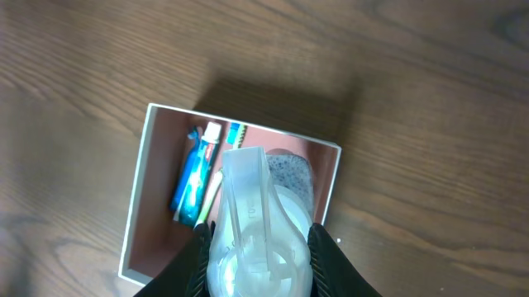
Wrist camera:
Measured across, the toothpaste tube @ (x=188, y=198) comes to 1.3 inches.
Looking through the camera, the toothpaste tube @ (x=188, y=198) is about 13.5 inches away.
